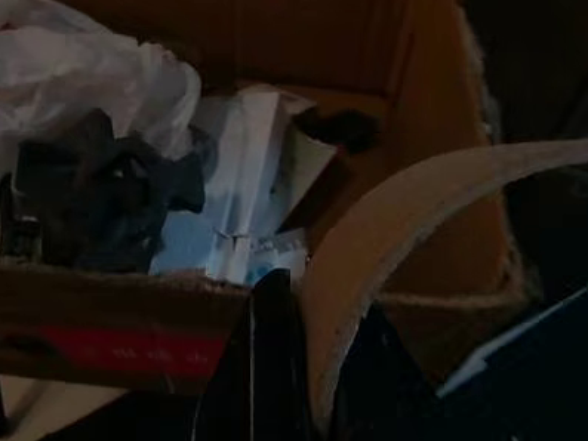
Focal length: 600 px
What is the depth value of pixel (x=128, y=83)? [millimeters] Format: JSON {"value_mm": 377}
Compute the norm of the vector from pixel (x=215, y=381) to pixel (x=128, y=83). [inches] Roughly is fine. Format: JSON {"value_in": 13}
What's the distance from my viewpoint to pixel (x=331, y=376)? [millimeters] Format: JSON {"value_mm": 72}
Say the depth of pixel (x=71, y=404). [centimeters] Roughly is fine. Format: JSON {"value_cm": 83}
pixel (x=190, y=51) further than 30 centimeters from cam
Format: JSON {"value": true}
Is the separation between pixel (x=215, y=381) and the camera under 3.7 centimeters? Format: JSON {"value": false}
